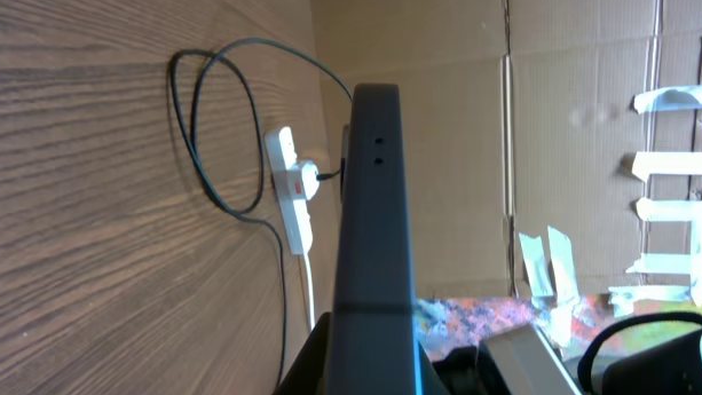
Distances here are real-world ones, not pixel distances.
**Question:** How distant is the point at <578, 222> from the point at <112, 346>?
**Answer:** Somewhere around 97.5 cm.

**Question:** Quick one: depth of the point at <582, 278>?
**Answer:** It's roughly 93.2 cm from the lens.

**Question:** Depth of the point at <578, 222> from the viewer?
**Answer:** It's 90.6 cm away.

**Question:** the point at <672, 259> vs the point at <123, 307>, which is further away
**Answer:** The point at <672, 259> is further away.

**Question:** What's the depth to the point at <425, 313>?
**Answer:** Close to 101.5 cm.

